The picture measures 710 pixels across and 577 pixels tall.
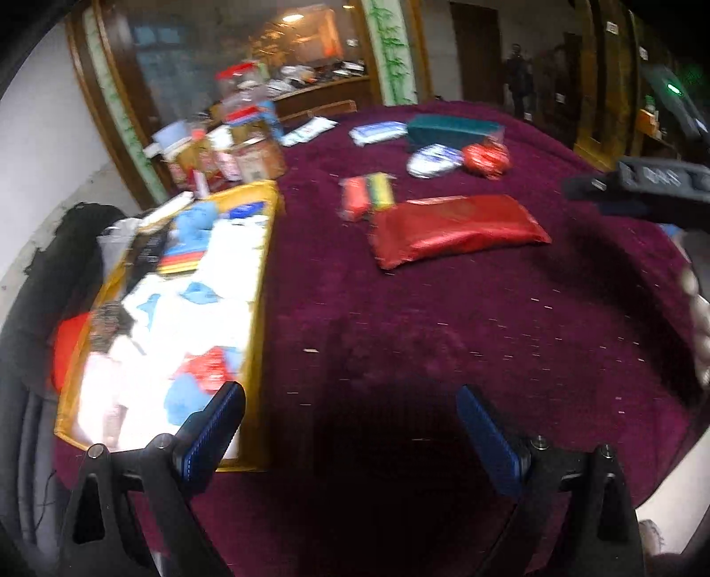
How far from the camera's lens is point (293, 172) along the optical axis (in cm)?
41.5

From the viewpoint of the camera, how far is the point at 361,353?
0.184 metres

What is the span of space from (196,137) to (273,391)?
489 mm

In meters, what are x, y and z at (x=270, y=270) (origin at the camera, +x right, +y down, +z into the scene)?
(-0.069, -0.030, 0.225)

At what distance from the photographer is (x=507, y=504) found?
0.102 m

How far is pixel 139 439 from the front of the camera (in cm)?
15.6

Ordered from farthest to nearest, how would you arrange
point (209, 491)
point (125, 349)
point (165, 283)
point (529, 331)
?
1. point (165, 283)
2. point (125, 349)
3. point (529, 331)
4. point (209, 491)

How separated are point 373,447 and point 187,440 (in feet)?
0.355

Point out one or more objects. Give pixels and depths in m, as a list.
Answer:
- red soft pack (453, 229): 0.215 m
- dark green pack (453, 129): 0.316 m
- yellow box (264, 284): 0.203 m
- striped coloured pack (368, 195): 0.281 m
- red crinkly bag (486, 160): 0.290 m
- blue-white pouch (433, 160): 0.315 m

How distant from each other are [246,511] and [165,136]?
59.1 cm

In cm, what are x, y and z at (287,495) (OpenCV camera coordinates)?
(-3.7, 11.2, 13.0)

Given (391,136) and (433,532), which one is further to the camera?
(391,136)

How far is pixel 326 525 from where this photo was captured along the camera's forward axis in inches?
4.57

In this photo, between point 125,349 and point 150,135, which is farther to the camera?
point 150,135

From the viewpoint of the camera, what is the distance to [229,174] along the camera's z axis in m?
0.446

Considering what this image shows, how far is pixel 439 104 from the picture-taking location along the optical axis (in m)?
0.595

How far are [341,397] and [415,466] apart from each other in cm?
6.4

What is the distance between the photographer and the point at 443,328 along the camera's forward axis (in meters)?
0.184
